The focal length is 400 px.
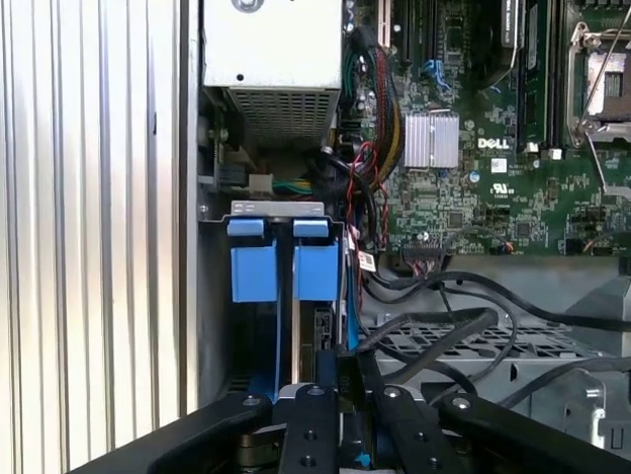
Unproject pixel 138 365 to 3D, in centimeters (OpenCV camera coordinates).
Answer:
(-15.2, 11.0, 33.7)

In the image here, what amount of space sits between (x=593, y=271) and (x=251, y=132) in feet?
1.03

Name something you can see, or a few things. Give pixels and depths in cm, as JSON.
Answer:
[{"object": "disk", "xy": [321, 336], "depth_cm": 19.7}, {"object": "perforated cage", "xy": [474, 345], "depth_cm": 28.3}, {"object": "slatted tabletop", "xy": [90, 239], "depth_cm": 33.3}]

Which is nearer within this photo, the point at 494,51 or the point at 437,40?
the point at 494,51

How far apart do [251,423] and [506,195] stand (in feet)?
1.00

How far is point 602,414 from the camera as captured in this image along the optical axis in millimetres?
194

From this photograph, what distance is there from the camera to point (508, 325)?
34.4cm

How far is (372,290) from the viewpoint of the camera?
1.120ft

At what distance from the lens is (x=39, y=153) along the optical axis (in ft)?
1.08

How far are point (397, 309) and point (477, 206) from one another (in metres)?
0.11

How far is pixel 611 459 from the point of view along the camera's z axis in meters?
0.08

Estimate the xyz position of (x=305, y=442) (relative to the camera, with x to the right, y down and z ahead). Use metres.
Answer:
(-0.002, 0.044, 0.084)

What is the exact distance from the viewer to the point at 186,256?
6.93 inches

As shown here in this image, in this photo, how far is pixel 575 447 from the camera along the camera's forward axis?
0.269ft

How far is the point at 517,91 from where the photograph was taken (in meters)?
0.33

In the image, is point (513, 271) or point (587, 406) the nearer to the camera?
point (587, 406)

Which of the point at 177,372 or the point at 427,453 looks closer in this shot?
the point at 427,453

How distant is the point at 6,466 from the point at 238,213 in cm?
33.8
